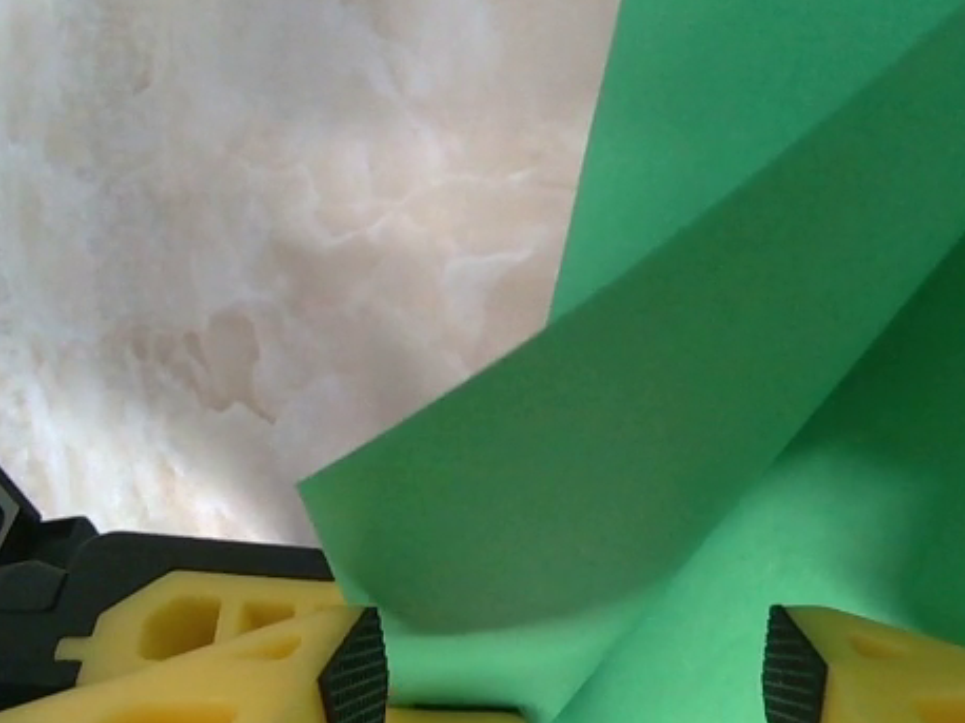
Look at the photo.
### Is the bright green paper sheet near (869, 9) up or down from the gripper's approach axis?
Up.

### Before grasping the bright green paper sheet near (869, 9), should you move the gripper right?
Yes

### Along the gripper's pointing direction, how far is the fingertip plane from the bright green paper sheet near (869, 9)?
Approximately 2.9 cm.

